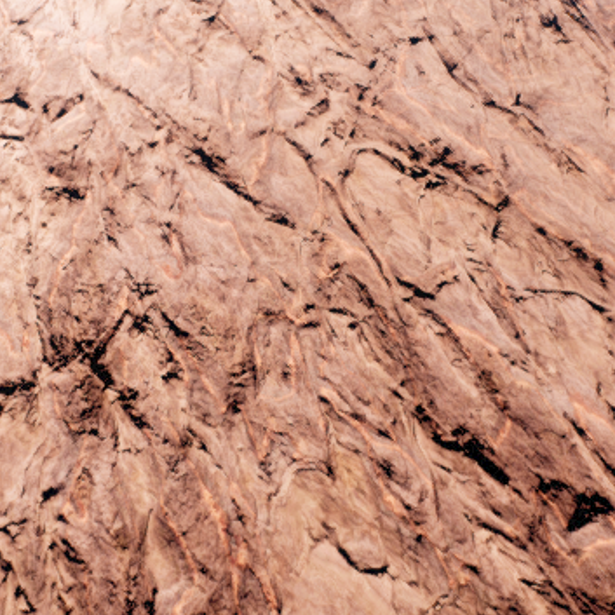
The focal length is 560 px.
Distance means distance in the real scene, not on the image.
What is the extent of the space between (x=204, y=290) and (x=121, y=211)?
0.84m

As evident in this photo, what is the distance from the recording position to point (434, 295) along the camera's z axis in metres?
3.24

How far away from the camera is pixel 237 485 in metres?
2.67

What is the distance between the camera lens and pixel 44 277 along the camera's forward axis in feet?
10.7

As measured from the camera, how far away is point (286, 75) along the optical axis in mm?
3949

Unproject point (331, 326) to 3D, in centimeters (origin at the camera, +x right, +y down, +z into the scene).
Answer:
(12, 10, 311)

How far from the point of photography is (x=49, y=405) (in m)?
2.88

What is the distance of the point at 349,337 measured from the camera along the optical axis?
3.09 metres

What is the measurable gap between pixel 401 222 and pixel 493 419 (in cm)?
125

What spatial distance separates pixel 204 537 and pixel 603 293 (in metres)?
2.65

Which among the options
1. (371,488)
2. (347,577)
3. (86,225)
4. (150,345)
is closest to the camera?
(347,577)

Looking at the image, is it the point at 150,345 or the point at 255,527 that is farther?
the point at 150,345

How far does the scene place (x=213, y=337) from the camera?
3029 mm

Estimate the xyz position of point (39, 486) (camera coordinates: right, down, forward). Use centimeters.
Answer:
(-134, 90, 267)

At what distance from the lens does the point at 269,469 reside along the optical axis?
8.90ft

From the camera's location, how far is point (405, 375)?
3005mm

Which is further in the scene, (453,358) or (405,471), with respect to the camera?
(453,358)

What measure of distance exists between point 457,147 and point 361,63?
3.06 feet

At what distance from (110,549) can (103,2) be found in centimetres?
411

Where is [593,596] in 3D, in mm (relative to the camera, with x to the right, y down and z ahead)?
(1212, 1240, 2561)

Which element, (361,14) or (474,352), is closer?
(474,352)

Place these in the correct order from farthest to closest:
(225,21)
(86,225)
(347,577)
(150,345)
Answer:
(225,21)
(86,225)
(150,345)
(347,577)

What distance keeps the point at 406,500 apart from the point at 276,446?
66 cm
